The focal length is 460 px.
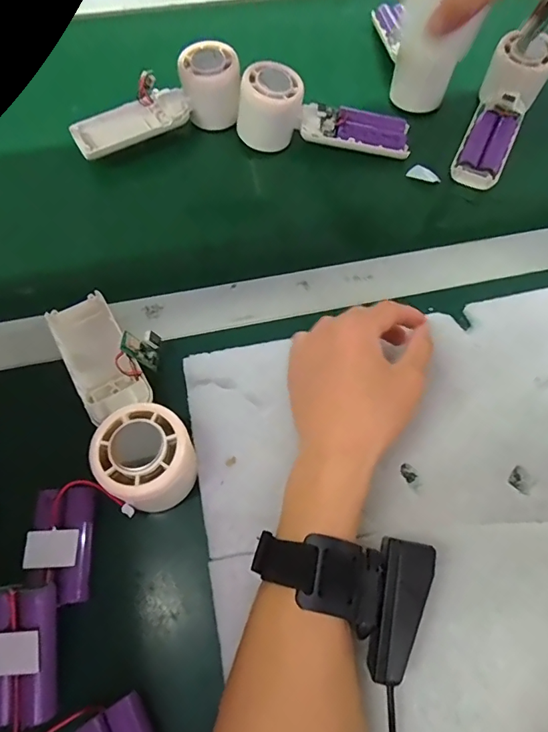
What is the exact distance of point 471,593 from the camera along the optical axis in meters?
0.27

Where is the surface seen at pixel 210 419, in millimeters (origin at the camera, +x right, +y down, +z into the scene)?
(-44, 37, 318)

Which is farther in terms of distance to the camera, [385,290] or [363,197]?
[363,197]

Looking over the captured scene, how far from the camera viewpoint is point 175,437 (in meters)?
0.27

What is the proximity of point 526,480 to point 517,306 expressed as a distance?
0.14 meters

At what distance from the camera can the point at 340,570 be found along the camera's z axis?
0.742 feet

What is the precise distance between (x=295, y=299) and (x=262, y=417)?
110mm

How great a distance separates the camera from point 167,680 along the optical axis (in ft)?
0.92

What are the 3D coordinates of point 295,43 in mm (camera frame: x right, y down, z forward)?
(27, -396, 564)

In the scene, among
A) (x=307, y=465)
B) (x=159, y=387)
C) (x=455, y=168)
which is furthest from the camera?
(x=455, y=168)

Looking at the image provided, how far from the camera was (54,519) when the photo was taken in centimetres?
28.0

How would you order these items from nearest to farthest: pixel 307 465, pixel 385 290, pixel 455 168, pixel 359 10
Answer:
pixel 307 465 → pixel 385 290 → pixel 455 168 → pixel 359 10

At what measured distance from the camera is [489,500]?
30.0cm

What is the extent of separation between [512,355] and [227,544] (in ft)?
0.81

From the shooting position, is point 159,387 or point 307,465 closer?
point 307,465

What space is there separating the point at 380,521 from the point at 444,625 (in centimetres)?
6.5

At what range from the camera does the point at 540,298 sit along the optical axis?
36.8 cm

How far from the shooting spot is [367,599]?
0.787 ft

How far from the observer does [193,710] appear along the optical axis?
0.28 m

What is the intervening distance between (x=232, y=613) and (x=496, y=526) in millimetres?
171

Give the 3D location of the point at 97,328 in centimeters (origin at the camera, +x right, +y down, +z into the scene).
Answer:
(-12.9, -2.7, 33.8)

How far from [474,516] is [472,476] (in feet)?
0.09

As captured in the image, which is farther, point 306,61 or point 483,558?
point 306,61
